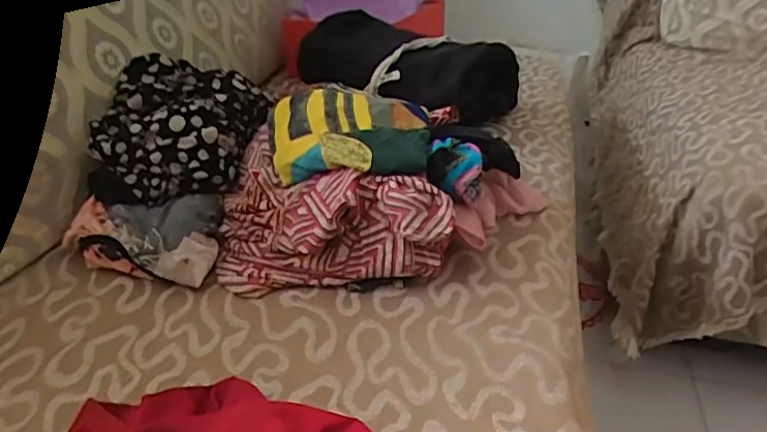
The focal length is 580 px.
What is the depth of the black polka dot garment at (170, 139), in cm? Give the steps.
Endpoints: (89, 123), (265, 121)
True size ~ 19.8 cm
Apparent size = sqrt((265 - 89)**2 + (123 - 121)**2) = 176 px
Depth = focal length * true size / apparent size = 580 * 19.8 / 176 = 65.2 cm
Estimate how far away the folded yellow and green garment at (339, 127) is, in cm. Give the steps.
Endpoints: (269, 138), (430, 123)
True size ~ 15.9 cm
Apparent size = sqrt((430 - 269)**2 + (138 - 123)**2) = 162 px
Depth = focal length * true size / apparent size = 580 * 15.9 / 162 = 56.9 cm
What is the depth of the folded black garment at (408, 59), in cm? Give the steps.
Endpoints: (301, 40), (518, 92)
True size ~ 29.5 cm
Apparent size = sqrt((518 - 301)**2 + (92 - 40)**2) = 223 px
Depth = focal length * true size / apparent size = 580 * 29.5 / 223 = 76.7 cm
